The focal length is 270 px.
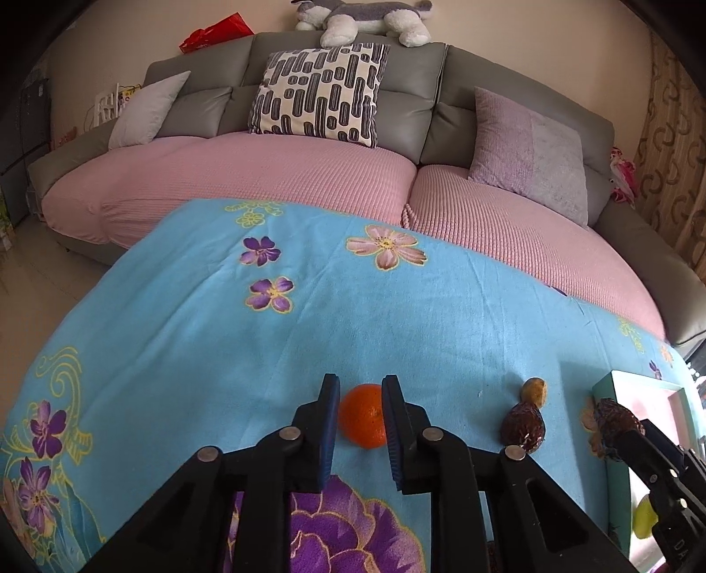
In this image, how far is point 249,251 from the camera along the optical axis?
0.818ft

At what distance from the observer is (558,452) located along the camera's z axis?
0.151m

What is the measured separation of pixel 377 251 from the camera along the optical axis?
0.928 ft

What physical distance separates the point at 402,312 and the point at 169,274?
219 millimetres

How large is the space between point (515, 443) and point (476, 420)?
1.36 inches

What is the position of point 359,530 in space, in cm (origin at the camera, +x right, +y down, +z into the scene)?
(0.1, 11.8, 11.0)

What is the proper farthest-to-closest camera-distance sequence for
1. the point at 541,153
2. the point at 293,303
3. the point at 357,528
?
the point at 541,153, the point at 293,303, the point at 357,528

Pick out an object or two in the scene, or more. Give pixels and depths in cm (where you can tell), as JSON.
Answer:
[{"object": "small tan fruit", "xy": [535, 390], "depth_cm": 17.5}, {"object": "box", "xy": [611, 381]}, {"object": "grey sofa", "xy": [411, 88], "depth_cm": 67.5}, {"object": "small orange", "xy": [364, 417], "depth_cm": 13.9}]

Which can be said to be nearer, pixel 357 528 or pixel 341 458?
pixel 357 528

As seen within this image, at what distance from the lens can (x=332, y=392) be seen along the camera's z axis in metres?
0.107

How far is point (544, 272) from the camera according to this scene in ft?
1.149

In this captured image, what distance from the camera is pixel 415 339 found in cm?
21.1

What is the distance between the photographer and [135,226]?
0.432 metres

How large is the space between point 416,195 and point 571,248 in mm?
351

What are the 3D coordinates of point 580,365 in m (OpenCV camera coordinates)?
(0.244, 0.060, 0.218)

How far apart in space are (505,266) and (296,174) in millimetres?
376

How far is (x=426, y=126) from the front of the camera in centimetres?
71.9
